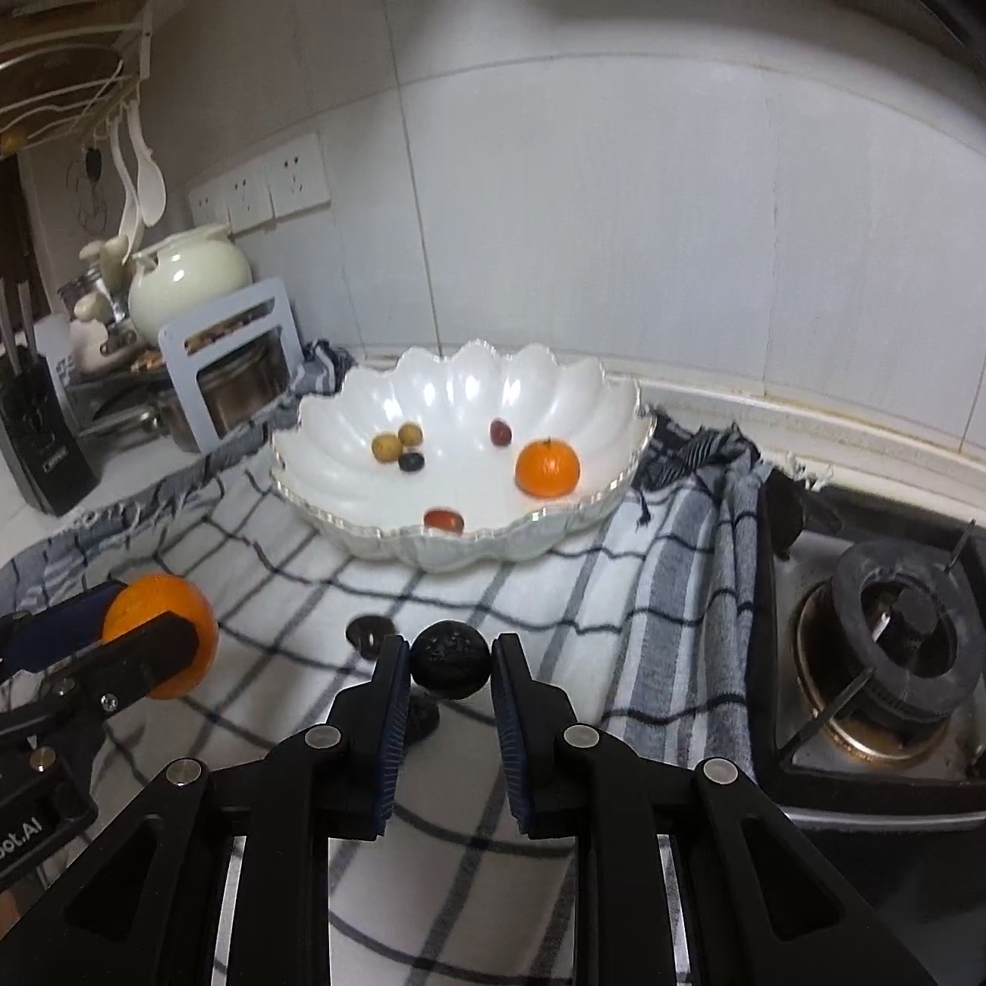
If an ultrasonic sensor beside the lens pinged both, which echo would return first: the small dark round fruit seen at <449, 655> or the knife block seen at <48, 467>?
the small dark round fruit
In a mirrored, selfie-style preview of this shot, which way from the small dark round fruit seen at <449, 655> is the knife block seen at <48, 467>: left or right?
right
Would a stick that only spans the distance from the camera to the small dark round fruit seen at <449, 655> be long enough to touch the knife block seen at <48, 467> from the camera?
no
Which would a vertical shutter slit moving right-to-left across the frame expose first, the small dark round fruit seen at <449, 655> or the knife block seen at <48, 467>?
the small dark round fruit
